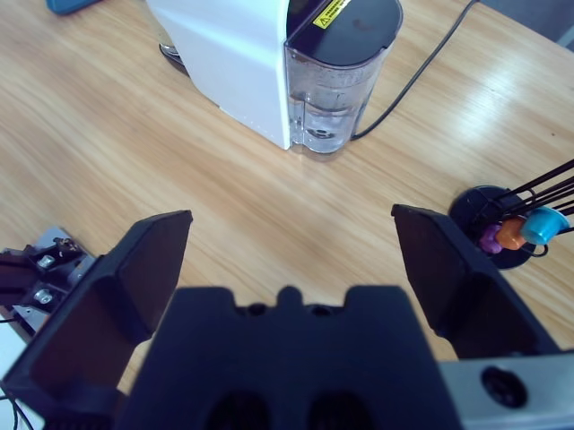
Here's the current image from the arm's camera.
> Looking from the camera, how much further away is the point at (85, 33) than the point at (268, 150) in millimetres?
63 mm farther.
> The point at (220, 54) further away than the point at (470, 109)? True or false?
false
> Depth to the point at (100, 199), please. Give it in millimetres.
The depth is 368 mm.
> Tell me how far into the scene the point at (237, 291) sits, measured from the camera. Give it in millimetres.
It's roughly 333 mm from the lens.
